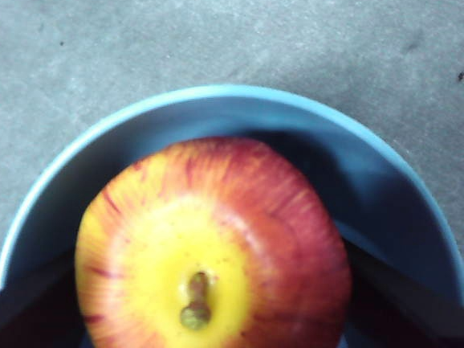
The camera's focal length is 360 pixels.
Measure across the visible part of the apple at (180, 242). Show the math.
Actual span ≈ 6.3 cm
Opposite edges: (77, 242), (341, 242)
Apparent span = 341 − 77 = 264 px
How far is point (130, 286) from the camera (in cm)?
7.9
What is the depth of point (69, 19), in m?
0.17
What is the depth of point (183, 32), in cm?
16.3
